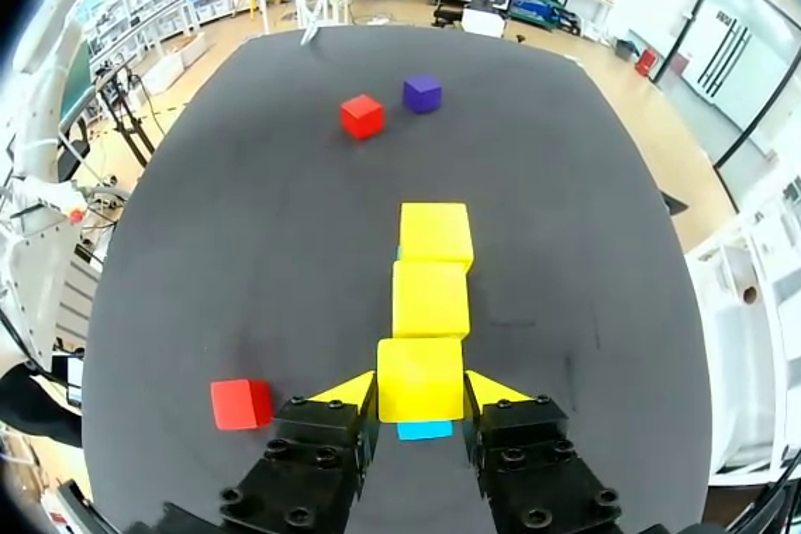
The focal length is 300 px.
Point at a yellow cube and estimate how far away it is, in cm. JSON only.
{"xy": [420, 369], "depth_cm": 9.9}
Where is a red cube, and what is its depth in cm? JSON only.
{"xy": [242, 400], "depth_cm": 13.4}
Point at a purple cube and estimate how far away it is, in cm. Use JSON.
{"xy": [420, 88], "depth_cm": 27.3}
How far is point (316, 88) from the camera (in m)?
0.298
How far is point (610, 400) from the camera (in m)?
0.184
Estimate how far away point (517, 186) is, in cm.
25.9
